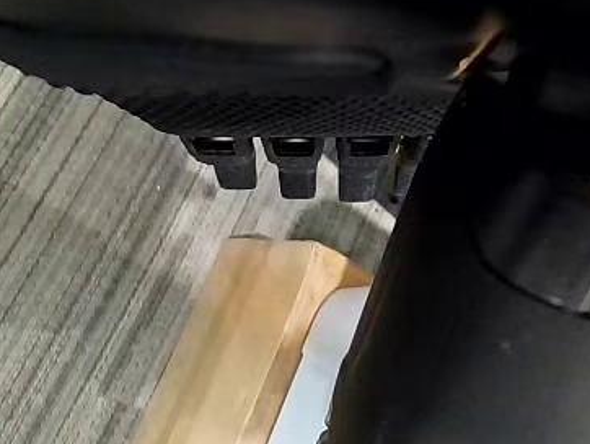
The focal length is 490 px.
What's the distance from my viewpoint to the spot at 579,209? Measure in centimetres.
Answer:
Around 4.6 cm.
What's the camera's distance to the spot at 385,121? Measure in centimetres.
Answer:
Approximately 8.7 cm.
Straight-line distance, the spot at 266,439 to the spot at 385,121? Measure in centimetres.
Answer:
Roughly 38.7 cm in a straight line.
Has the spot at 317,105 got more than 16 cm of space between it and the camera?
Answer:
No.
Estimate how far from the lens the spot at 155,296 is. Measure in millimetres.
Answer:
Approximately 531 mm.
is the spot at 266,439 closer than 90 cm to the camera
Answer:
Yes.
